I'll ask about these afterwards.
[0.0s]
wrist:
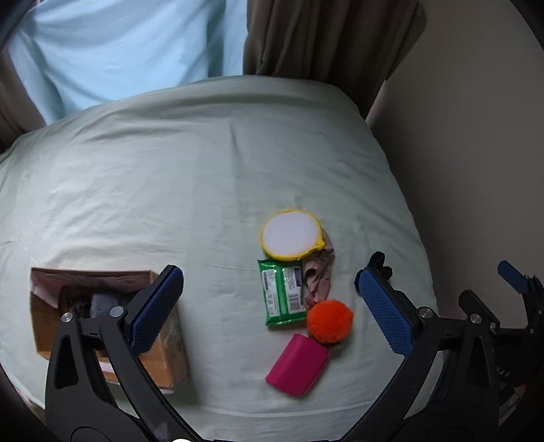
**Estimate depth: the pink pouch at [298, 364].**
24.3 centimeters.

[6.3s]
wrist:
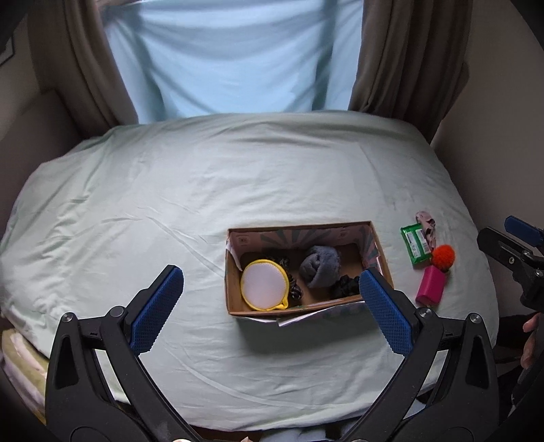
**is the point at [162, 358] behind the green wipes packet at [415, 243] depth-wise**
No.

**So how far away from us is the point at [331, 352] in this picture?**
33.1 centimeters.

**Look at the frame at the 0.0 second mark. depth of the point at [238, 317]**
30.1 centimeters.

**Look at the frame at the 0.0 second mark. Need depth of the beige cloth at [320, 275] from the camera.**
32.9 centimeters.

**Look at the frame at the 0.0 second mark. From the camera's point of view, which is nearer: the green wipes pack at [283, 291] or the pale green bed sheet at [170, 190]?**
The green wipes pack.

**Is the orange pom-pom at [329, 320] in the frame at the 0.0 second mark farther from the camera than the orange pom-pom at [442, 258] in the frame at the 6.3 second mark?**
No.

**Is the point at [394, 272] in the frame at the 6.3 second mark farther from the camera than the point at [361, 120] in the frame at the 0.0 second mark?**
No.

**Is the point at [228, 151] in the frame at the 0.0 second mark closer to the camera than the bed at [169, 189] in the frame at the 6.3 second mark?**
Yes.

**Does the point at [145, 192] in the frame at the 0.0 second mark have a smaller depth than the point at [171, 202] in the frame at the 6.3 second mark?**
Yes.

